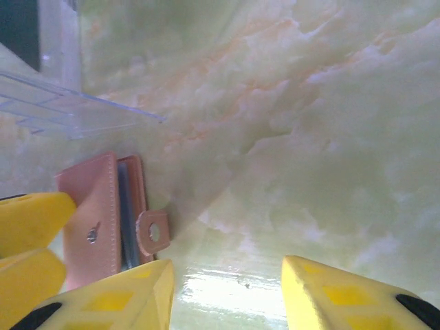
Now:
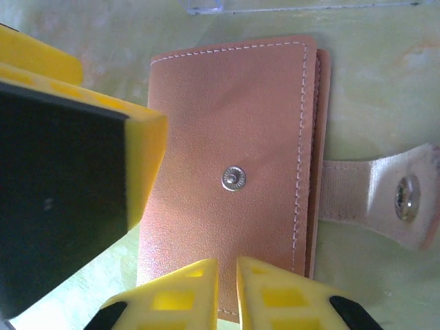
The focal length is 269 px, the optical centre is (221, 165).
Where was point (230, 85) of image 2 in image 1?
[87, 184]
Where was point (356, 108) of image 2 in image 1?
[152, 178]
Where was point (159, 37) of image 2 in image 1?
[55, 156]
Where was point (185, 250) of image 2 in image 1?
[88, 282]
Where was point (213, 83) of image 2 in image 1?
[79, 184]
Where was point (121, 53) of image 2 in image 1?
[36, 169]
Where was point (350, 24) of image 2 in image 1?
[140, 135]
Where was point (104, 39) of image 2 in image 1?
[24, 162]
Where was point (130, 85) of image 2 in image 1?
[45, 189]
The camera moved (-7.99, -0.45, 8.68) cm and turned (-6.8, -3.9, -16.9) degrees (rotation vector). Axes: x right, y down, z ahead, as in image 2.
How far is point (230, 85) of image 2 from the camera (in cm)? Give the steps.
Match in image 1: (87, 184)
Lens distortion: small
With the camera's turn undone = (87, 184) rotated by (6.8, 3.9, 16.9) degrees = (113, 116)
Parallax in x = 113 - 230 = -117 px
Pixels from centre = 113 - 221 = -108 px
Depth = (focal length · move right - pixels from centre · move ahead) / parallax = (269 · (-7.99) - (-108) · 8.68) / (-117) = (-2149.31 - (-937.44)) / (-117) = -1211.87 / (-117) = 10.4 cm
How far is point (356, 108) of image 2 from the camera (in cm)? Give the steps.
Match in image 1: (152, 178)
Lens distortion: small
With the camera's turn undone = (152, 178) rotated by (6.8, 3.9, 16.9) degrees = (175, 129)
Parallax in x = 175 - 356 = -181 px
Pixels from centre = 175 - 221 = -46 px
Depth = (focal length · move right - pixels from centre · move ahead) / parallax = (269 · (-7.99) - (-46) · 8.68) / (-181) = (-2149.31 - (-399.28)) / (-181) = -1750.03 / (-181) = 9.7 cm
